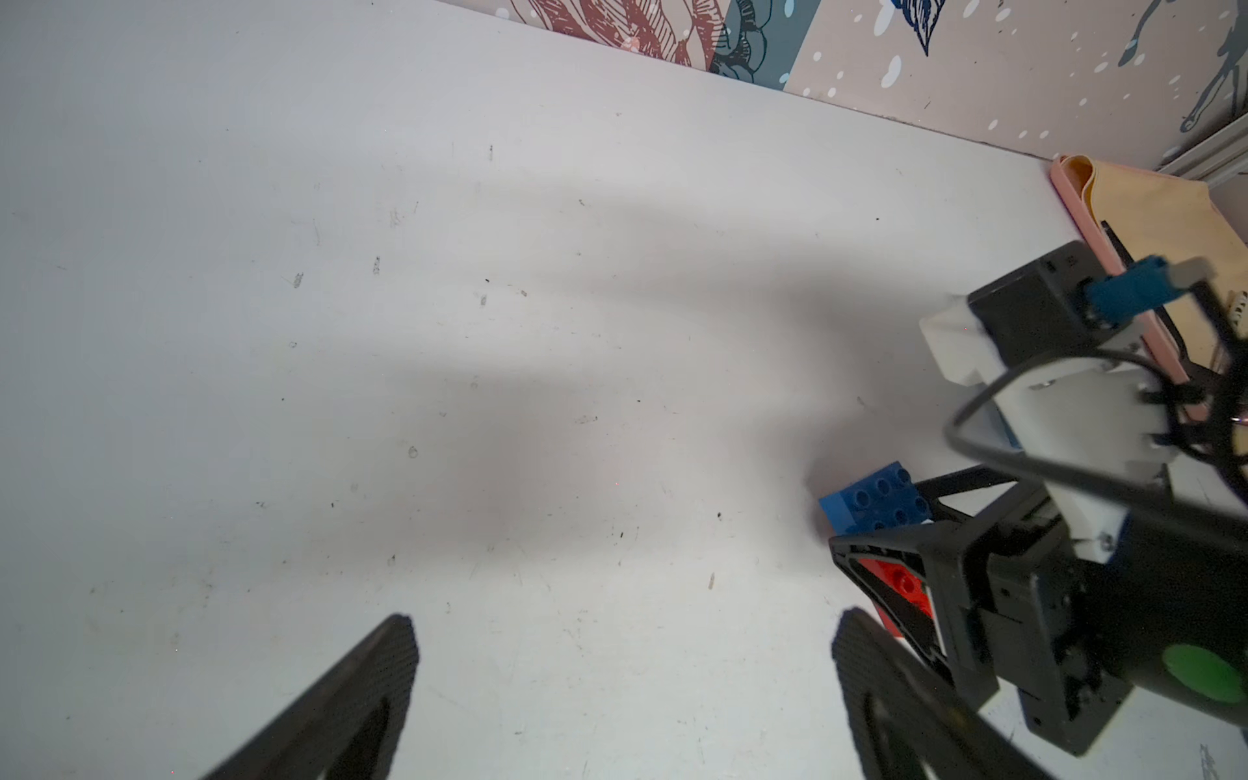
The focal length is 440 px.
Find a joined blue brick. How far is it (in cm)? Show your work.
Position in the image: (881, 502)
Opposite edges: (833, 529), (916, 488)
Size in pixels = sqrt((916 - 833)^2 + (529 - 488)^2) = 93 px
Actual size: about 5.0 cm
Depth = focal length * actual size / size in pixels = 440 * 5.0 / 93 = 23.7 cm
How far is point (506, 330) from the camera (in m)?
0.264
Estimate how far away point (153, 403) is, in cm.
20.6
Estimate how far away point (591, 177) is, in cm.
33.0
